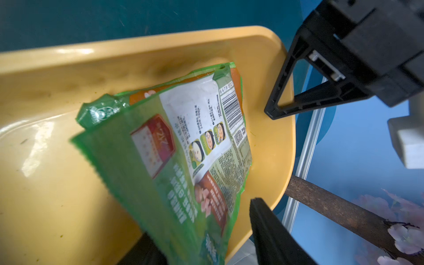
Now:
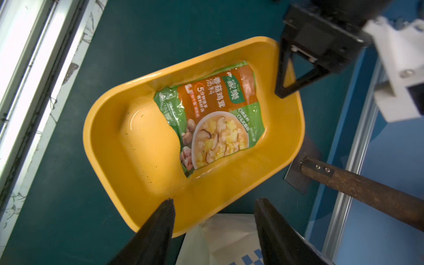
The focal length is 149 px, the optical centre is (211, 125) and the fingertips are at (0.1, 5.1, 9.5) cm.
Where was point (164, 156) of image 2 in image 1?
[81, 212]
